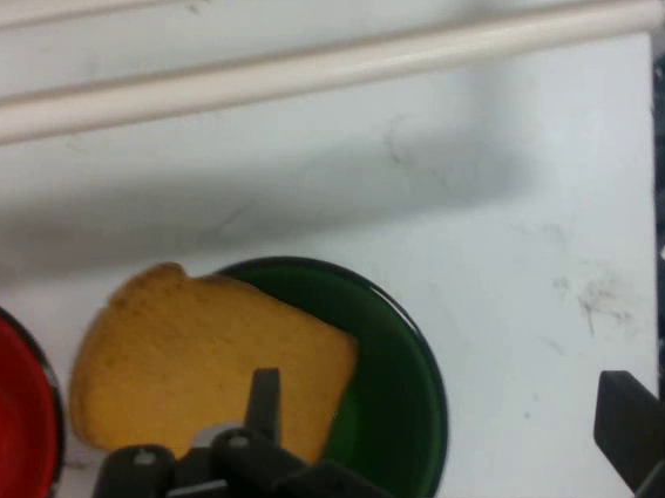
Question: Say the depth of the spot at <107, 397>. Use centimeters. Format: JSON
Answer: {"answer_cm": 32.7}

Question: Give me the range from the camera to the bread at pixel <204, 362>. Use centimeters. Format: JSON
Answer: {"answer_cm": 34.0}

